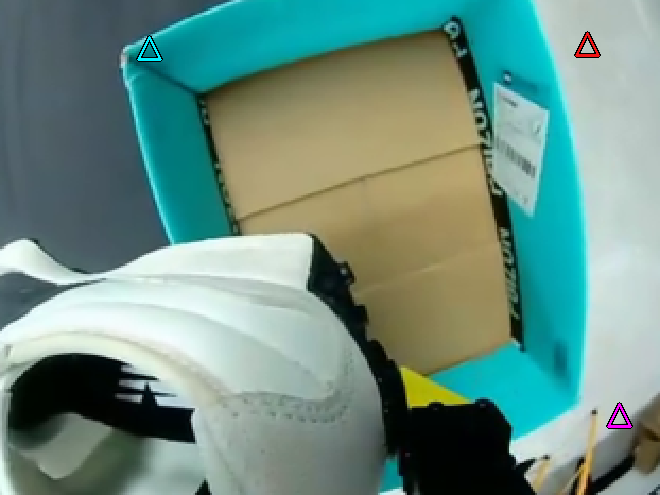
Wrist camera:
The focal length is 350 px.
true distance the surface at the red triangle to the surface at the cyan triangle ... 169 centimeters
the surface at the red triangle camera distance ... 102 centimeters
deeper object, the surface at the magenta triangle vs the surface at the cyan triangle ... the surface at the magenta triangle
